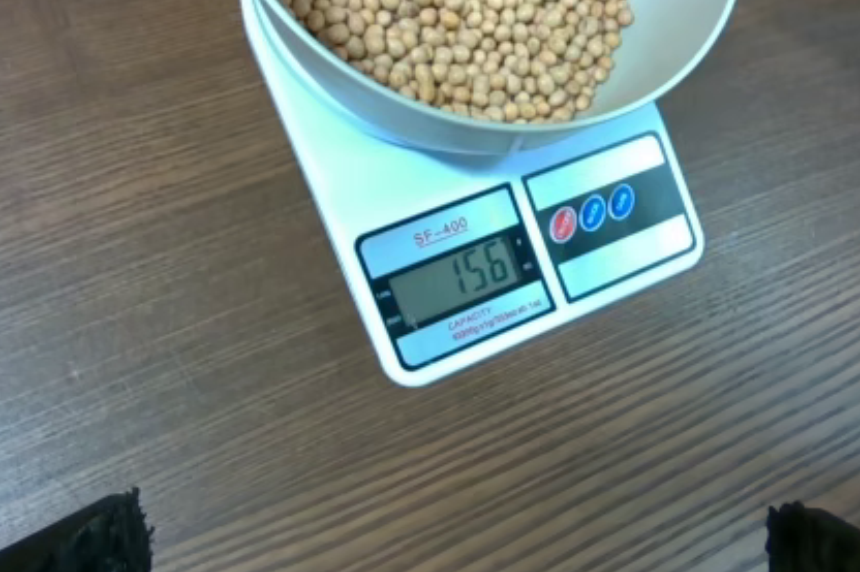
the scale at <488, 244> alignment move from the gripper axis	Right by 6 mm; down by 26 mm.
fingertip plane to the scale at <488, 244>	179 mm.
